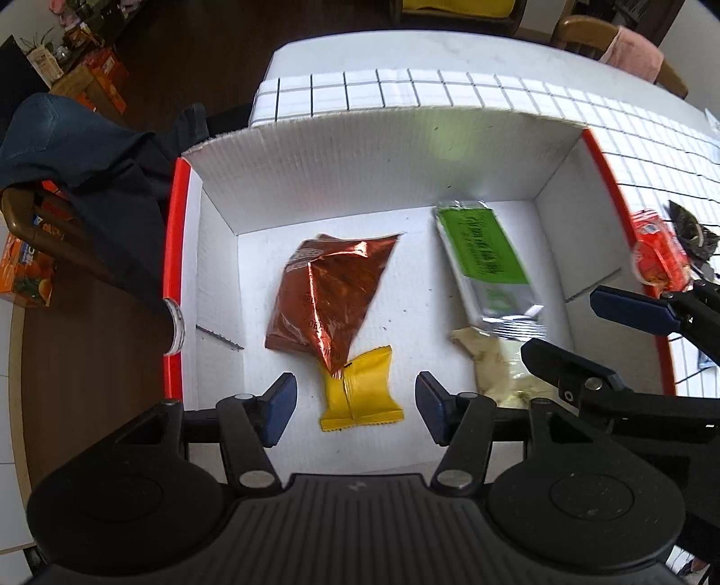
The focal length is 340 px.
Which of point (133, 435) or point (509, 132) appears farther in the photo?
point (509, 132)

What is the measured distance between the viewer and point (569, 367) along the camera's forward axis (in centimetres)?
11.9

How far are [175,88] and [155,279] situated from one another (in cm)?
142.1

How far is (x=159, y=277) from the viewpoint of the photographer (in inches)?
22.22

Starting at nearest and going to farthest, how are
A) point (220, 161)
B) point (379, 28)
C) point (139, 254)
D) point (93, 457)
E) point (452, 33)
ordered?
point (93, 457) < point (220, 161) < point (452, 33) < point (139, 254) < point (379, 28)

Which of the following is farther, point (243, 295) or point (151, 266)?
point (151, 266)

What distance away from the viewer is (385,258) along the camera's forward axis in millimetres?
208

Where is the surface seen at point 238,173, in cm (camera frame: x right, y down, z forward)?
(-7.7, -8.2, 20.0)

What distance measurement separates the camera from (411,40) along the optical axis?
0.351m

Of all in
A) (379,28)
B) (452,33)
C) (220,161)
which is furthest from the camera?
(379,28)

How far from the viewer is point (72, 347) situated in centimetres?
98.2

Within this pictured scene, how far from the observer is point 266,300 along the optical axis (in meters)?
0.254

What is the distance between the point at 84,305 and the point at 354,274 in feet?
4.479

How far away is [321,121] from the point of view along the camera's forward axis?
6.88 inches

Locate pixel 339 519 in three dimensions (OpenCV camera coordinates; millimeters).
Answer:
(-3, 37, 48)

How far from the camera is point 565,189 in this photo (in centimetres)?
21.9

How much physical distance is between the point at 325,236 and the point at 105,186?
1.667 feet

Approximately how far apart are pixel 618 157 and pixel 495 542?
454mm

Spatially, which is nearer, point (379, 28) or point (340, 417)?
point (340, 417)

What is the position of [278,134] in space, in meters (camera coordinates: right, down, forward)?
(-0.046, -0.097, 0.178)

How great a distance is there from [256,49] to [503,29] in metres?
1.401

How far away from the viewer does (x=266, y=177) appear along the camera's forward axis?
8.26 inches
